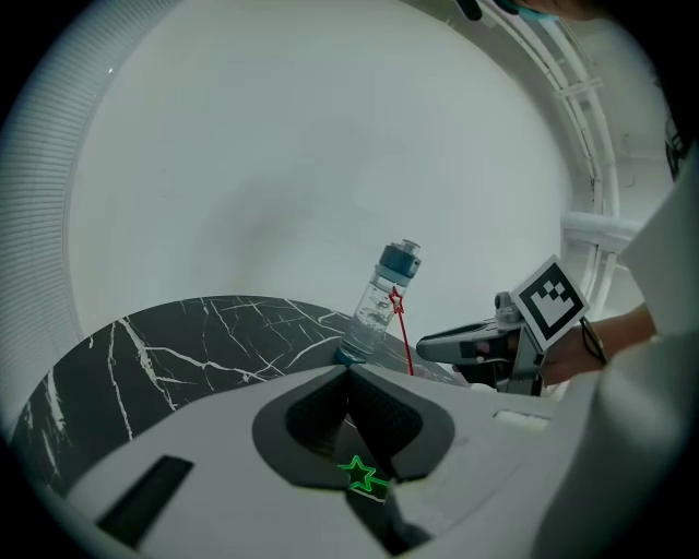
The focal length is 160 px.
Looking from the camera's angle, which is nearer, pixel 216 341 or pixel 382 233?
pixel 216 341

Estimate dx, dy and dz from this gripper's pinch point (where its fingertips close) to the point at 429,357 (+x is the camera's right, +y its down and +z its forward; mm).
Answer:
(98, 47, 80)

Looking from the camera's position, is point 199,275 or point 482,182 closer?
point 199,275

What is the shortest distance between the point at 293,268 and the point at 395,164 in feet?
1.731

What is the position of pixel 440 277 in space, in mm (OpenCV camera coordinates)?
(402, -11, 665)

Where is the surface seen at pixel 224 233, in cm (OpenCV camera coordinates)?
(-39.8, -15.2, 44.7)

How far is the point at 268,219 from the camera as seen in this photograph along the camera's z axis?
1.573 feet

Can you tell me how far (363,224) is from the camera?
561mm

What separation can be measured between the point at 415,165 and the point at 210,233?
0.766 meters

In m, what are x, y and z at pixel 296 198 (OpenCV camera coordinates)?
(-0.166, -0.264, 0.484)

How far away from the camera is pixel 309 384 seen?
73 mm

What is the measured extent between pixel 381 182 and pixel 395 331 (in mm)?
575

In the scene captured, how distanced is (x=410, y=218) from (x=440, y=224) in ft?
0.480

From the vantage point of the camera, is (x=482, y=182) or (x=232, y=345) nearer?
(x=232, y=345)

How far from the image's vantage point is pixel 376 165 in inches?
20.07

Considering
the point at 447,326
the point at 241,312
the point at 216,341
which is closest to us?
the point at 216,341

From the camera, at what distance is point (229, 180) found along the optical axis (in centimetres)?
40.7

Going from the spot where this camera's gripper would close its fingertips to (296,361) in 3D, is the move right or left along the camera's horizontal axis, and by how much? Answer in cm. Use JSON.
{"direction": "left", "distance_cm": 9.9}

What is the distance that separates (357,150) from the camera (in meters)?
0.481

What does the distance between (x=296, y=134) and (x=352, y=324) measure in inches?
23.55

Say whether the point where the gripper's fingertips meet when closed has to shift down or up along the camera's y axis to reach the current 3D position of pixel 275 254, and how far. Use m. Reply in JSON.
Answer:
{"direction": "up", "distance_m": 0.138}

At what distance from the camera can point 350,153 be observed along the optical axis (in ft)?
1.575

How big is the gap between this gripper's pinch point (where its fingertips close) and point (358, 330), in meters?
0.190

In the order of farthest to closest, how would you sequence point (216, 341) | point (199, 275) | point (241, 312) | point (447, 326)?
point (447, 326) → point (199, 275) → point (241, 312) → point (216, 341)

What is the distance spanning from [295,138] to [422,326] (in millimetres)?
894

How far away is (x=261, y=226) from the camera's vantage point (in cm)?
48.0

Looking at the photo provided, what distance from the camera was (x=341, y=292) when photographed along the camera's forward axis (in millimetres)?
604
